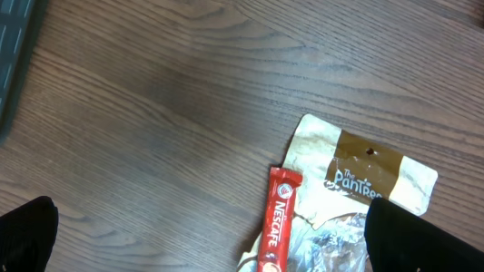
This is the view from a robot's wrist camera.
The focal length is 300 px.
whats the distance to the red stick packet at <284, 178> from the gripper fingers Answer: Around 22.9 centimeters, I'd say.
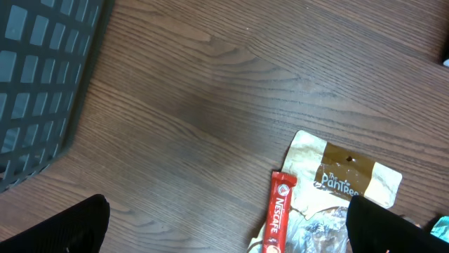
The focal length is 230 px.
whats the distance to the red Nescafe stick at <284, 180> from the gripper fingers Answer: Around 23.1 centimeters, I'd say.
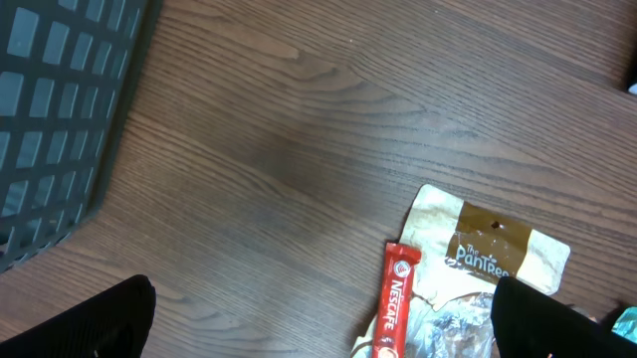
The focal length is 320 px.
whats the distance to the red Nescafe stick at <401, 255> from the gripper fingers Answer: Around 23.1 centimeters, I'd say.
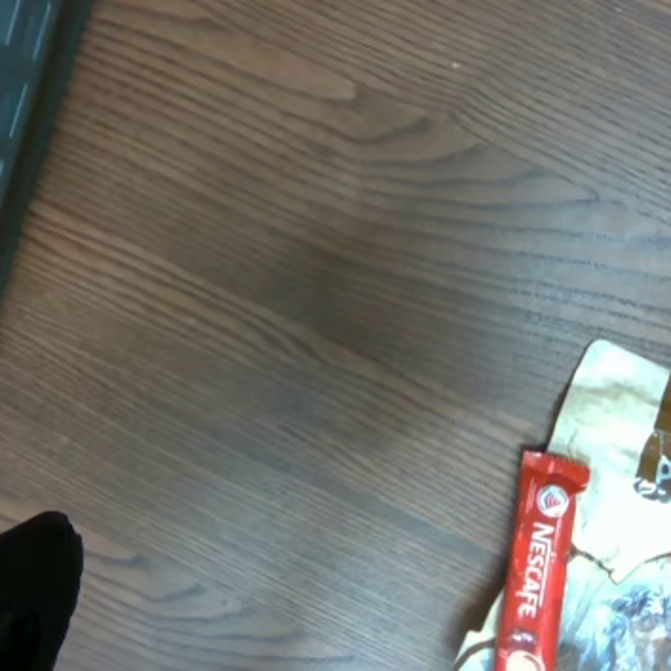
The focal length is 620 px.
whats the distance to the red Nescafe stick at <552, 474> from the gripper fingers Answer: Around 23.1 centimeters, I'd say.
